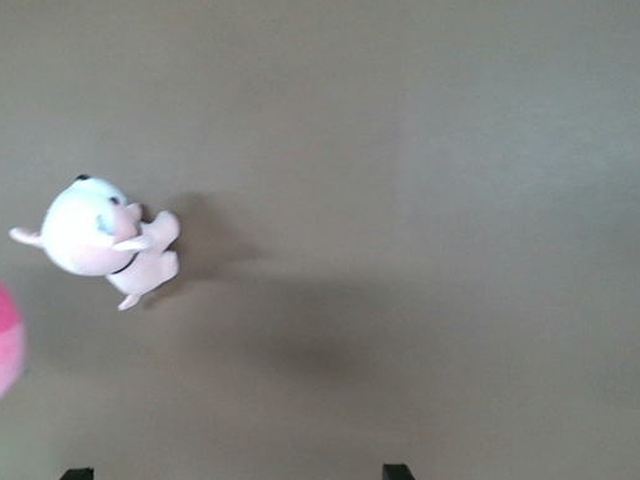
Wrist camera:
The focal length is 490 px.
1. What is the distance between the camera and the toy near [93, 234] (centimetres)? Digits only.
52.9
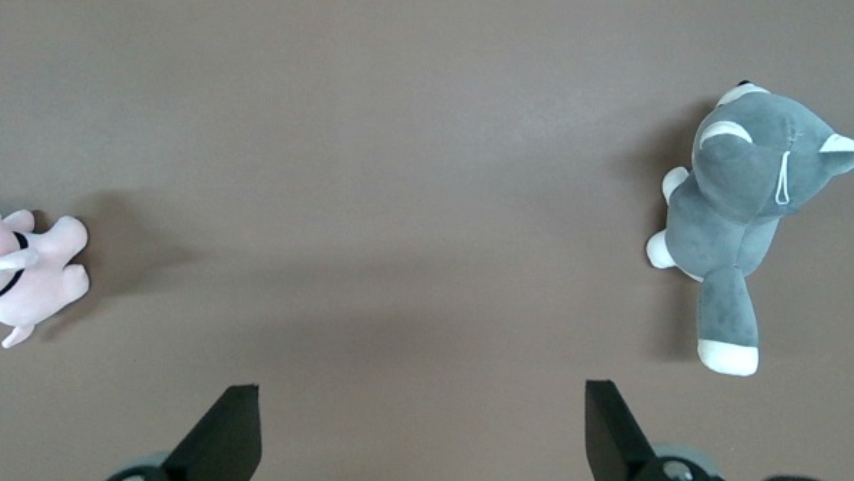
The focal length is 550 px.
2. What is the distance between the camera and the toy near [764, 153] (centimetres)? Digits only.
46.0
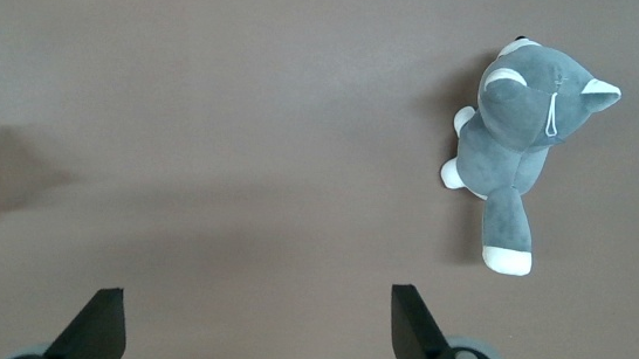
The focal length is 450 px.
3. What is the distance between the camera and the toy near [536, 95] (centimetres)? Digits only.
46.5
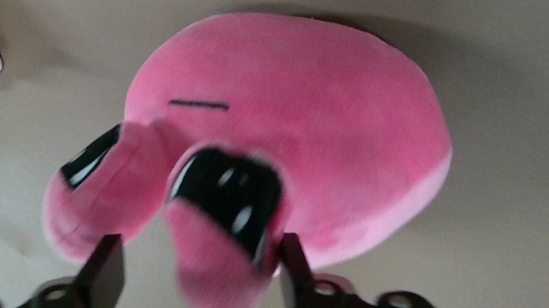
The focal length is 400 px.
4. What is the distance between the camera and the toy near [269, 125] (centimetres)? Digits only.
15.8
